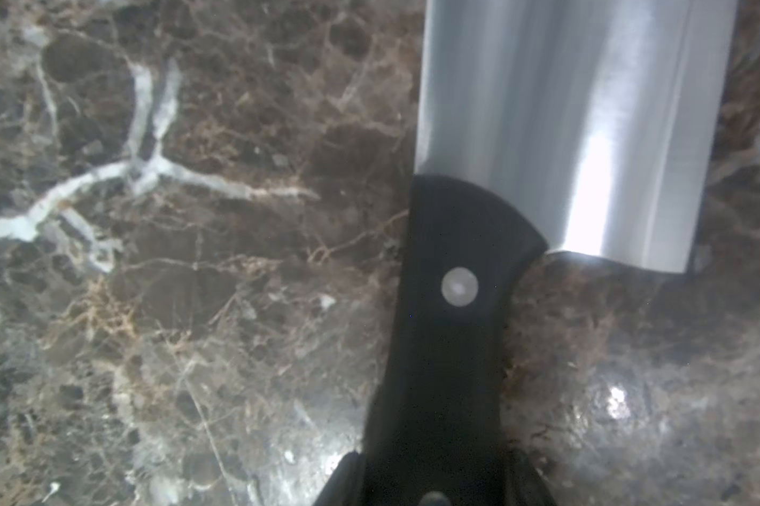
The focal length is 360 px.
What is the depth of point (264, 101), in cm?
8.8
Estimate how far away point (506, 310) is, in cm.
8.9
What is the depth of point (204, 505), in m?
0.105
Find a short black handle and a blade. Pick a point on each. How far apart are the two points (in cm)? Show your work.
Short black handle: at (432, 441), depth: about 7.8 cm
Blade: at (578, 34), depth: about 8.0 cm
Offset across the image: about 9.0 cm
Depth offset = 8.0 - 7.8 = 0.2 cm
Total distance = sqrt(offset across the image^2 + depth offset^2) = sqrt(9.0^2 + 0.2^2) = 9.0 cm
